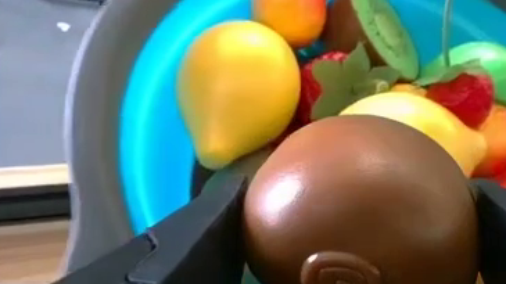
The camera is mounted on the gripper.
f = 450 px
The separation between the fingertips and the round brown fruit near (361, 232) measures 28 millimeters.
